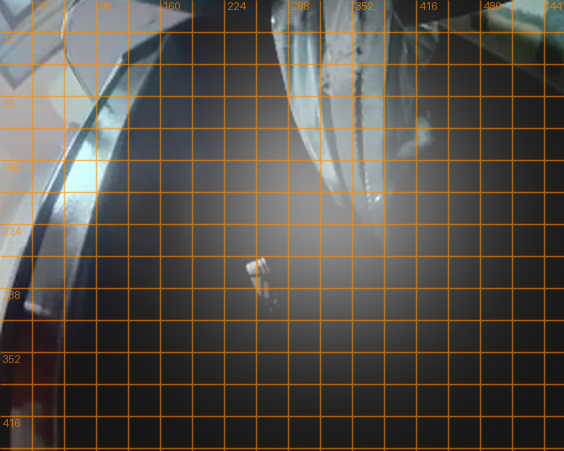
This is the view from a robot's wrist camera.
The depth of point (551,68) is 132 millimetres.
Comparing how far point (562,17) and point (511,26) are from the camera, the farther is point (511,26).
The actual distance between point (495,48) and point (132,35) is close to 708 millimetres.
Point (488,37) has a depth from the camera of 177 millimetres.
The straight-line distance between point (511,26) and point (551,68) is 50 millimetres.
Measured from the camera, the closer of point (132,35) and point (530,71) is point (530,71).
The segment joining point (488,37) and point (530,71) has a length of 54 millimetres.
